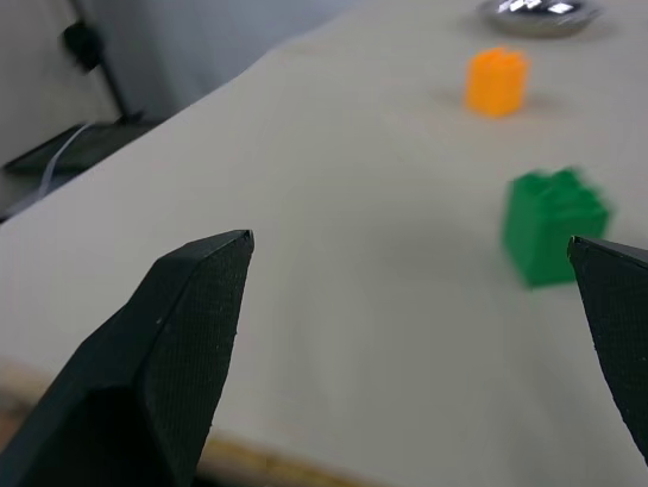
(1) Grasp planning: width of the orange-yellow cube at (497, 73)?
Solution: 1.8 inches
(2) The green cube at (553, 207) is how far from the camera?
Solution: 8.2 inches
